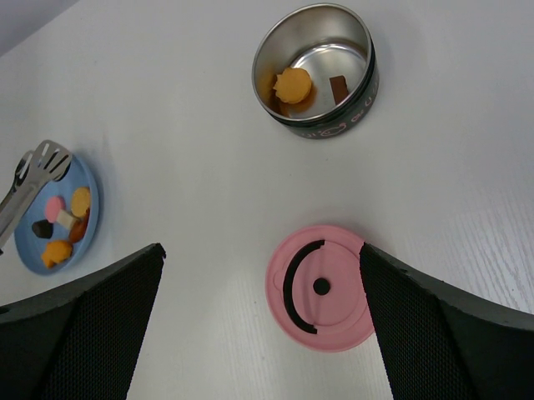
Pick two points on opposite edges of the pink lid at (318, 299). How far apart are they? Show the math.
Real span ≈ 12.1 cm
Edge pixels: (310, 226), (324, 350)
Span in the image = √((324 − 310)² + (350 − 226)²) = 125 px
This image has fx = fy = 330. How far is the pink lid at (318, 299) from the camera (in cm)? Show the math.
Distance from the camera = focal length × real span / span in the image = 330 × 12.1 / 125 = 31.9 cm
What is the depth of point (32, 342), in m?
0.066
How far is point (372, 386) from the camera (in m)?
0.303
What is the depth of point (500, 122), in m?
0.288
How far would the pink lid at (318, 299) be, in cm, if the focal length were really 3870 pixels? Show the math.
Distance from the camera = focal length × real span / span in the image = 3870 × 12.1 / 125 = 374.6 cm
